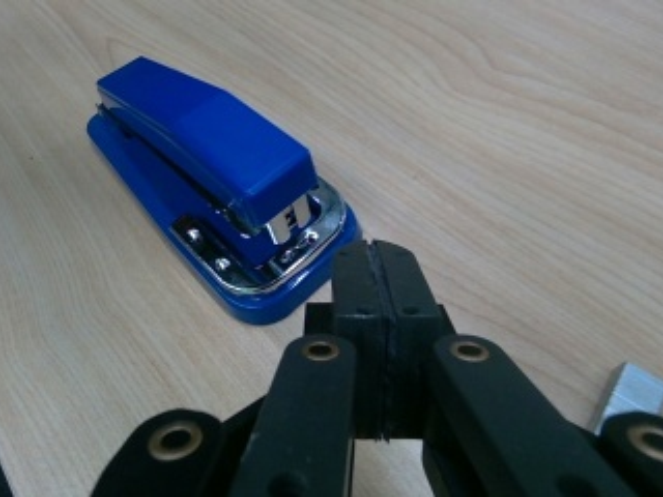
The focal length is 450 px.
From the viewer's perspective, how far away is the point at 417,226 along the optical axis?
0.568 ft

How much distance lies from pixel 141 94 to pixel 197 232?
5.2 centimetres

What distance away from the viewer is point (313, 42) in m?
0.24

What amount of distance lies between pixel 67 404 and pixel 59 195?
0.10 metres

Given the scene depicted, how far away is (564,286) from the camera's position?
0.15m

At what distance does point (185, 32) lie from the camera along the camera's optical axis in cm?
25.4

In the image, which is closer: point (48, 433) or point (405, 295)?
point (405, 295)

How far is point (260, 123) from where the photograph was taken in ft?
0.43

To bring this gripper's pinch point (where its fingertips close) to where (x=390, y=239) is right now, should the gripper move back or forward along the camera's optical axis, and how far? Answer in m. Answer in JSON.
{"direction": "forward", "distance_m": 0.059}

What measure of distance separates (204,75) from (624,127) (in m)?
0.20

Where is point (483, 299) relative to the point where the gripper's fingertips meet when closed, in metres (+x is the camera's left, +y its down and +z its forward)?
(-0.044, 0.011, 0.043)

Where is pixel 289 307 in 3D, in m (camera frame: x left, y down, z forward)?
(0.015, 0.020, 0.156)

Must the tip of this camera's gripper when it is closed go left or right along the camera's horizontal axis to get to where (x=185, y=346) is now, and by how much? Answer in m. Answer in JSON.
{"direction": "left", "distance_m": 0.059}

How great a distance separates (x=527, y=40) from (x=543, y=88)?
3.6 cm

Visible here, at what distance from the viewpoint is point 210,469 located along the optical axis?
0.159 feet

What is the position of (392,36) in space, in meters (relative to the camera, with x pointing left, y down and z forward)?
(-0.032, -0.112, 0.237)

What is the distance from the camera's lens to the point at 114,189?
0.20 m

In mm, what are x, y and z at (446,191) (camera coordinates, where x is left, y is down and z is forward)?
(-46, -23, 181)

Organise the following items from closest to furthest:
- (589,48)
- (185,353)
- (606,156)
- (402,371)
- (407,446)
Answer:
(402,371) → (407,446) → (185,353) → (606,156) → (589,48)

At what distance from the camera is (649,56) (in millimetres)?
213

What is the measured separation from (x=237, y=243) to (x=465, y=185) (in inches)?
3.67

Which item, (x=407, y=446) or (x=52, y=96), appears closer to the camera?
(x=407, y=446)

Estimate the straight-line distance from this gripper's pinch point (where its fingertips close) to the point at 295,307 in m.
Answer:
0.05

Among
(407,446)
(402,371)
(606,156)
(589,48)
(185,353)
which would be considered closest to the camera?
(402,371)

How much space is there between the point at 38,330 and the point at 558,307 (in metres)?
0.18

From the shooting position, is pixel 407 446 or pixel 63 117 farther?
pixel 63 117

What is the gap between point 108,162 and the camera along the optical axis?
0.20 metres
